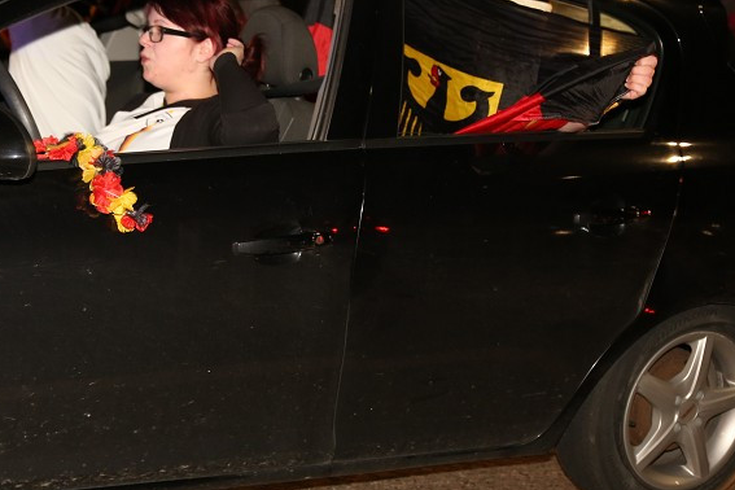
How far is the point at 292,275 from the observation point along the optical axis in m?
3.80

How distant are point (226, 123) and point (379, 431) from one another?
0.93m

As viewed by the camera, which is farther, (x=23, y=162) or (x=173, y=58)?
(x=173, y=58)

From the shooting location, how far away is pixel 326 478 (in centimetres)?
455

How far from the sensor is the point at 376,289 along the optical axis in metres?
3.94

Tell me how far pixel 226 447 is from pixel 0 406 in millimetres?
624

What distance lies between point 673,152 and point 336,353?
1.26 meters

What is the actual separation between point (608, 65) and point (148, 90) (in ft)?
5.19

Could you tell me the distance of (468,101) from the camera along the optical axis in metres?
4.46

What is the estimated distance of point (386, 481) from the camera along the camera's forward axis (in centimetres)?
491

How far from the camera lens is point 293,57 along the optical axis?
180 inches

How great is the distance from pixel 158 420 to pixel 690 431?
1.82 meters

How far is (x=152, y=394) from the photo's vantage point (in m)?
3.72

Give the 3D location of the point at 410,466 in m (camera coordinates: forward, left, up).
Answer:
(4.24, -0.12, -0.62)

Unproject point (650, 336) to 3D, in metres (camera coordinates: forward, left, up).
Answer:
(4.55, -0.83, -0.27)

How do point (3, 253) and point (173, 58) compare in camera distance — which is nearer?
point (3, 253)

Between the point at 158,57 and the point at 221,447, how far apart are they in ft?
3.87

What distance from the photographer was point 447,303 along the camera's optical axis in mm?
4089

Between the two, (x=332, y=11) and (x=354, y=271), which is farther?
(x=332, y=11)

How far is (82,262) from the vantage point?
3.54 meters

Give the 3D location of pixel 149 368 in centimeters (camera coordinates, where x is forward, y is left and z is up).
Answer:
(369, 53, -30)
